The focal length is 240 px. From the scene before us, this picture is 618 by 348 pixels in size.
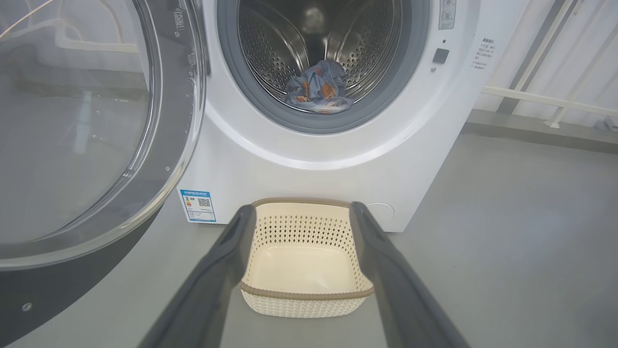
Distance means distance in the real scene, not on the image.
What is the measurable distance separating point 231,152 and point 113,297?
335 mm

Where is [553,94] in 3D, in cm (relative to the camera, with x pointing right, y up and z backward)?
(122.9, 36.6, -112.0)

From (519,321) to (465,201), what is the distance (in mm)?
352

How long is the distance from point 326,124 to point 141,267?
1.505 ft

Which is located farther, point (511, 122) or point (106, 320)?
point (511, 122)

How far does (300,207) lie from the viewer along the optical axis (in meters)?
0.517

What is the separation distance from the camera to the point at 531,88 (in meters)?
1.116

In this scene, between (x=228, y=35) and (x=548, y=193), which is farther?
(x=548, y=193)

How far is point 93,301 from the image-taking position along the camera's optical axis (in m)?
0.394

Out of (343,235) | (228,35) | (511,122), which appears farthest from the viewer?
(511,122)

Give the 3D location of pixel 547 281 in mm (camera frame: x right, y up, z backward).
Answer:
(553, -266, -512)

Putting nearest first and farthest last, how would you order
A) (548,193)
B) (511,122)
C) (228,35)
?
(228,35), (548,193), (511,122)

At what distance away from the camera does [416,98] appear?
39.6 centimetres

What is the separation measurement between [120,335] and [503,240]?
859 millimetres

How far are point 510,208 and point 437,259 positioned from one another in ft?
1.240

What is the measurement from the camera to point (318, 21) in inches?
22.89

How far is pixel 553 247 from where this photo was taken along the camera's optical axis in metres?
0.595

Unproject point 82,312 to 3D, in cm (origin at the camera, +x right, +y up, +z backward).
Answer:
(-38.6, -25.0, -37.6)

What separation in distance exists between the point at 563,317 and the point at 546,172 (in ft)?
2.275

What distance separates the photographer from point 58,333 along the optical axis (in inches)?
13.69

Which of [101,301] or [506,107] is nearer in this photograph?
[101,301]

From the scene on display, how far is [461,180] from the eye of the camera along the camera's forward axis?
80.0 centimetres

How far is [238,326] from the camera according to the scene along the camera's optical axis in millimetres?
394
